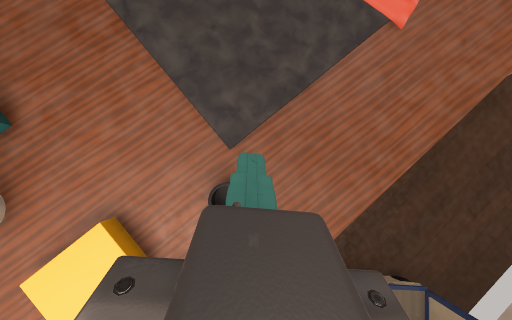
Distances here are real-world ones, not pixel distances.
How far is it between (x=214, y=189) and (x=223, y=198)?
56 millimetres

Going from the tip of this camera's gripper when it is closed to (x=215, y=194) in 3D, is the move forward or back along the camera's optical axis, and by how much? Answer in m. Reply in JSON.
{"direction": "forward", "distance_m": 0.239}

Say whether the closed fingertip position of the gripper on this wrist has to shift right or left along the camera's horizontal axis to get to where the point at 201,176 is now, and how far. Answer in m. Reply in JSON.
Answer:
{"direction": "left", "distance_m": 0.109}

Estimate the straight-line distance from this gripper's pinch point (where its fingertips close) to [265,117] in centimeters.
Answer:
27.7

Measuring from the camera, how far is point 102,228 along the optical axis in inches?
13.71

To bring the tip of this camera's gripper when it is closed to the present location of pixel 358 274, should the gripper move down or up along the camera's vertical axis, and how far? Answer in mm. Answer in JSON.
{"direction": "down", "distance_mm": 34}

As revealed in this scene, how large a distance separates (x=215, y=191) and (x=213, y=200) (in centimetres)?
2.0

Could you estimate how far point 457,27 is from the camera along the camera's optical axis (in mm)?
489

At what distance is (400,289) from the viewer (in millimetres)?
988

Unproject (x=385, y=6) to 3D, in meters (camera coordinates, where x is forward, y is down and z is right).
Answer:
(0.472, -0.367, 0.309)

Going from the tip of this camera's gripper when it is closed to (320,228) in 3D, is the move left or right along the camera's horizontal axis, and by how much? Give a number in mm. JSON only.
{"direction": "right", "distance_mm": 19}

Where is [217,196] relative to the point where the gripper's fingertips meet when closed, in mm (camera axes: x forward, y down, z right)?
(239, 74, -75)

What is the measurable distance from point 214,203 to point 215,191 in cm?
2.7

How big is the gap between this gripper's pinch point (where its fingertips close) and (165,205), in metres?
0.309

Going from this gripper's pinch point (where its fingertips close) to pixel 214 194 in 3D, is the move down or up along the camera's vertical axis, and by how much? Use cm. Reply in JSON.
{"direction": "down", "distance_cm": 6.7}

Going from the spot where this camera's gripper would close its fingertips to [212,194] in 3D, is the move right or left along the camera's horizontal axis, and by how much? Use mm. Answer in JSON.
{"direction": "left", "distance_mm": 75}

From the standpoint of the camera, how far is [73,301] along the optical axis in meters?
0.335

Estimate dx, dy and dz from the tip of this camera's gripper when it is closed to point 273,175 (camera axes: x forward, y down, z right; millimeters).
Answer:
(255, 32, 42)

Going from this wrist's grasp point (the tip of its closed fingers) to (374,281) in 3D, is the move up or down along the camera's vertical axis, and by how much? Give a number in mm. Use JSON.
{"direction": "down", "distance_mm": 35}

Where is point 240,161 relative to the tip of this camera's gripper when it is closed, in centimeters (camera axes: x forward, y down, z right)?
(-2.1, 0.0, -0.7)
